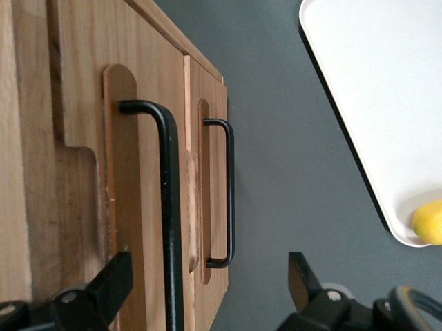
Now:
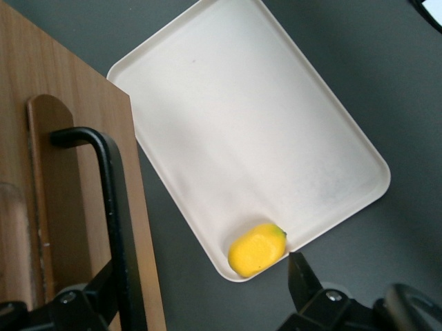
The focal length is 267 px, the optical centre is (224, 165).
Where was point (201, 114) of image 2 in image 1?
[406, 64]
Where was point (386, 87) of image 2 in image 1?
out of view
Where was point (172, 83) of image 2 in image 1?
[377, 23]
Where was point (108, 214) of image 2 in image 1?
moved
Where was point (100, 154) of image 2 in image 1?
moved
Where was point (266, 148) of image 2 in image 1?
out of view
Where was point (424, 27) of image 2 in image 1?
out of view
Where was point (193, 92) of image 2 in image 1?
[402, 36]
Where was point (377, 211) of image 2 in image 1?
out of view
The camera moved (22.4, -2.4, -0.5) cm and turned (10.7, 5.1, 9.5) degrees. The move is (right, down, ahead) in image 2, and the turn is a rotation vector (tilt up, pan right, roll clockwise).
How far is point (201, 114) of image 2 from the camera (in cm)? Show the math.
Match in image 1: (406, 64)
Lens distortion: small
With the camera's turn undone = (406, 64) rotated by (-10.7, -5.1, -9.5) degrees = (351, 98)
Disparity in x = 351 - 201 = 150 px
Pixels from centre = 351 - 224 = 127 px
Depth = (focal length * move right - pixels from centre * move ahead) / disparity = (267 * 22.4 - 127 * (-0.5)) / 150 = (5980.8 - (-63.5)) / 150 = 6044.3 / 150 = 40.3 cm
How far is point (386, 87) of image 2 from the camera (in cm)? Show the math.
Match in image 1: out of view, so can't triangulate
Depth by eye ~ 35.8 cm
